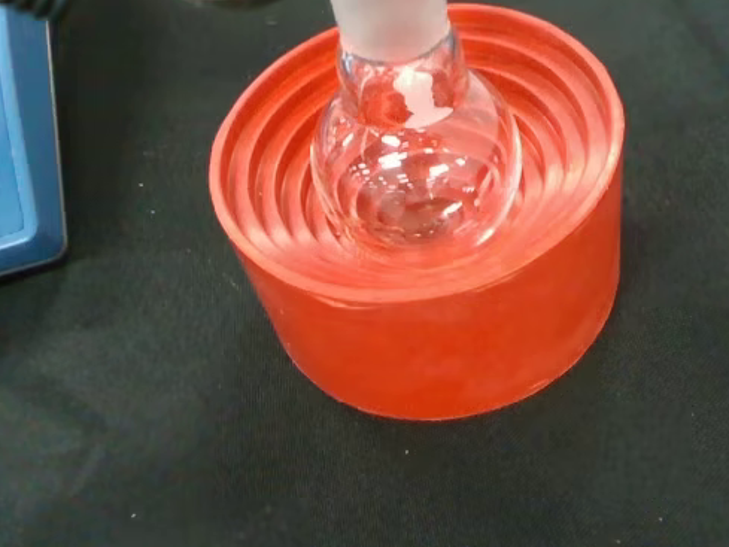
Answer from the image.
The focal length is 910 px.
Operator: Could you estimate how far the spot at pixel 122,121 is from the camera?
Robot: 0.306m.
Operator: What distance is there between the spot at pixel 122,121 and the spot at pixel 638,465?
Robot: 0.199m.
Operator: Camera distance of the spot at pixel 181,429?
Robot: 0.226m.
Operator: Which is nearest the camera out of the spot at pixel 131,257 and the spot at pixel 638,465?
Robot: The spot at pixel 638,465.
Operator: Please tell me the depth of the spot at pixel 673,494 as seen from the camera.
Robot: 0.191m.
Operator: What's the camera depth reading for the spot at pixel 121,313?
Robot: 0.254m.
